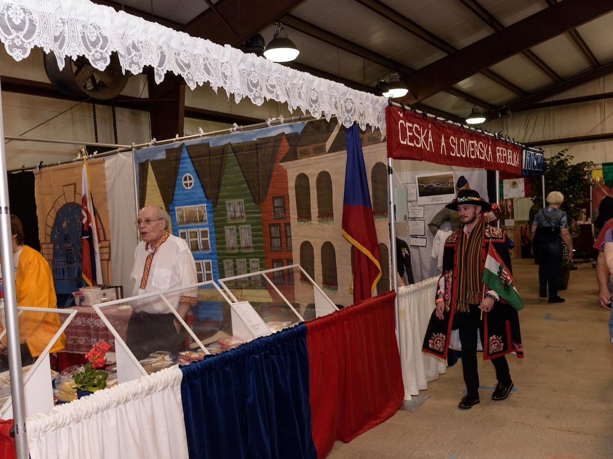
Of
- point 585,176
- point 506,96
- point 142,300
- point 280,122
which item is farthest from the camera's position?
point 506,96

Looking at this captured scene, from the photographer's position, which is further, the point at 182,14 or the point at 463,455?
the point at 182,14

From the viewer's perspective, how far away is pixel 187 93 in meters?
8.99

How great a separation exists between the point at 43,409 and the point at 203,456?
69 cm

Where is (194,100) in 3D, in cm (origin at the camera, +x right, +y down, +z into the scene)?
(-200, -231, 924)

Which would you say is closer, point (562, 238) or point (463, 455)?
point (463, 455)

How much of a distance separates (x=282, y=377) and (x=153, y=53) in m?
1.68

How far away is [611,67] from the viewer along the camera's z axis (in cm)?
1315

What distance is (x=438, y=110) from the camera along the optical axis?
1403 cm

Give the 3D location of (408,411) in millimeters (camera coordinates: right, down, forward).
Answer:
(732, 1301, 3577)

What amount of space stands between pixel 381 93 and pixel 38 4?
800cm

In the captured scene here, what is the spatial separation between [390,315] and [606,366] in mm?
2157

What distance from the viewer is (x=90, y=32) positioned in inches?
74.2

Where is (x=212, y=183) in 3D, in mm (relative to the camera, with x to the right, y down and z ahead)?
(-977, -479, 5370)

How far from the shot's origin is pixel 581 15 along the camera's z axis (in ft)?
27.9

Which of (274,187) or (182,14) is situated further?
(182,14)

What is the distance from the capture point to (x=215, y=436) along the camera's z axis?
2331mm

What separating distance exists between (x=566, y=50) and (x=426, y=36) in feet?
15.2

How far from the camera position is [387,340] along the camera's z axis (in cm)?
360

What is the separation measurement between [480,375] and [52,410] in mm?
3467

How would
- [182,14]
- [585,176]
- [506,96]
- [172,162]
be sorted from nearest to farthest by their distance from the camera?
[172,162] → [182,14] → [585,176] → [506,96]

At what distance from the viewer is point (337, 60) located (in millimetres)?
9506

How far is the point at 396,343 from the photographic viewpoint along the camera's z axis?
12.2 feet
